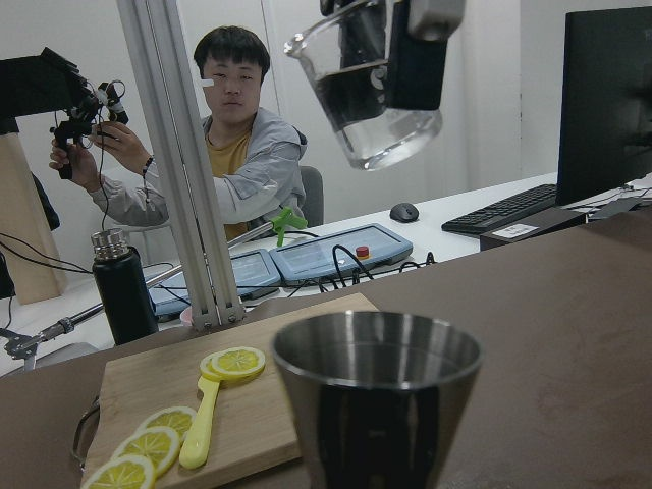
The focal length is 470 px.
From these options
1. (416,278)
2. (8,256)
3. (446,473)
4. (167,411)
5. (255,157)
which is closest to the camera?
(446,473)

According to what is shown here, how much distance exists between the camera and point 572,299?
58.1 centimetres

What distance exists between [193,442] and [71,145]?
0.929 meters

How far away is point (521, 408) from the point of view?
0.415m

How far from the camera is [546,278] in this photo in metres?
0.645

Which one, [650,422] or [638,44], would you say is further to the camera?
[638,44]

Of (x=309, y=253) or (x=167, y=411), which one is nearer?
(x=167, y=411)

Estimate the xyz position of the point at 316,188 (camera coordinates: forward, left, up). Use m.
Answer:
(1.704, 0.037, 0.210)

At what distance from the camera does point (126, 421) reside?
44.8 centimetres

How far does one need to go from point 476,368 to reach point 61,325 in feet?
2.550

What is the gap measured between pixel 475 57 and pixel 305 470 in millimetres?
2308

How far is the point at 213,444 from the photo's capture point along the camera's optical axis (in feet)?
1.314

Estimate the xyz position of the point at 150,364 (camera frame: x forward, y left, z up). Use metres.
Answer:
(0.543, 0.202, -0.134)

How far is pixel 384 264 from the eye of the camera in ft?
3.355

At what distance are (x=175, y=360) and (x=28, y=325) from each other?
656 millimetres

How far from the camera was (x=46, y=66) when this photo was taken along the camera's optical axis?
1.020 m

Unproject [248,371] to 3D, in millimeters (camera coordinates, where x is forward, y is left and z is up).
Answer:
(484, 80, -127)

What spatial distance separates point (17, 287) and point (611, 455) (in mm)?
1216

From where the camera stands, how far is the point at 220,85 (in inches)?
48.94

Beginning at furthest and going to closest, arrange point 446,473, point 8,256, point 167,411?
point 8,256 → point 167,411 → point 446,473

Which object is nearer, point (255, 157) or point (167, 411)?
point (167, 411)

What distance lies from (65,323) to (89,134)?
50.9 cm

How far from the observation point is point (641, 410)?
0.391 meters
